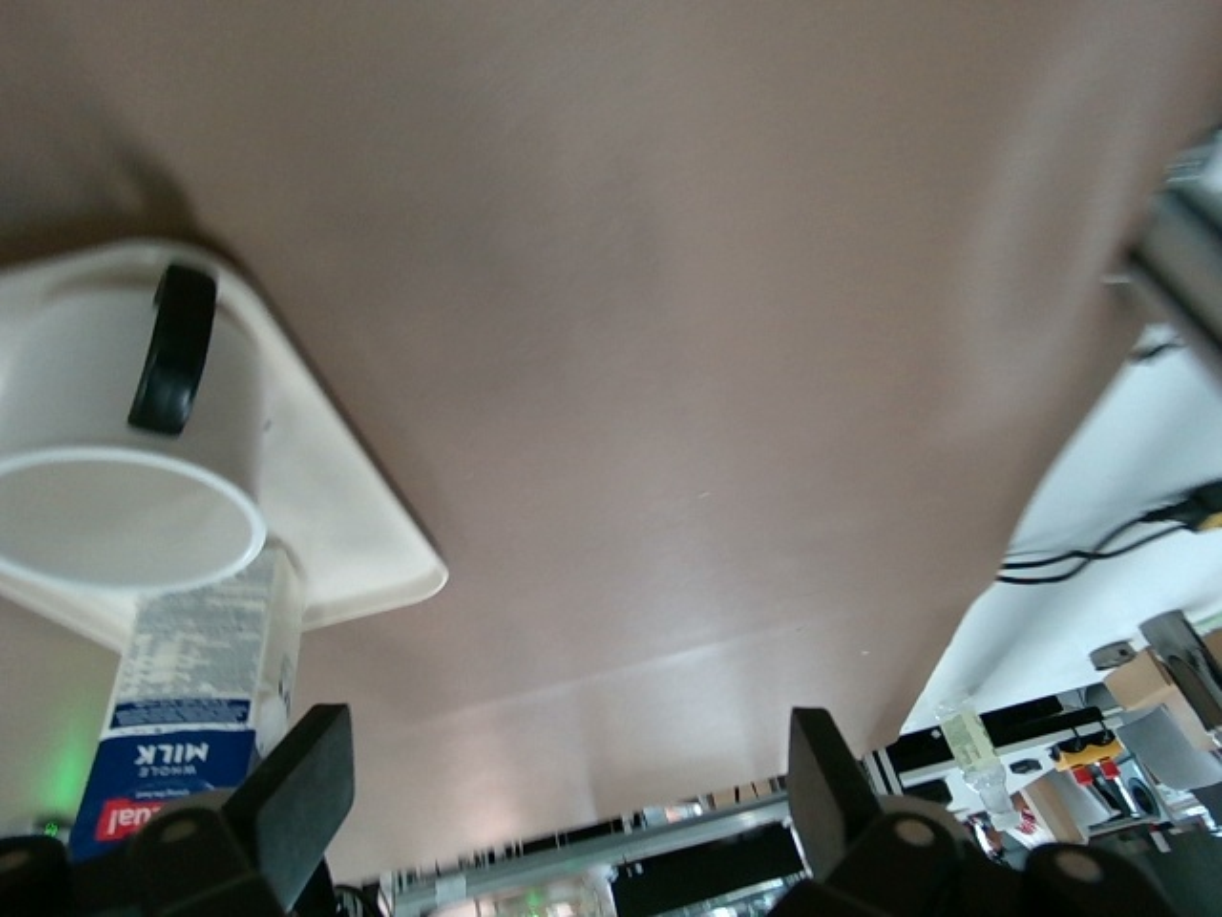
Based on the photo, the length of the black handle is estimated at 6.0 cm.
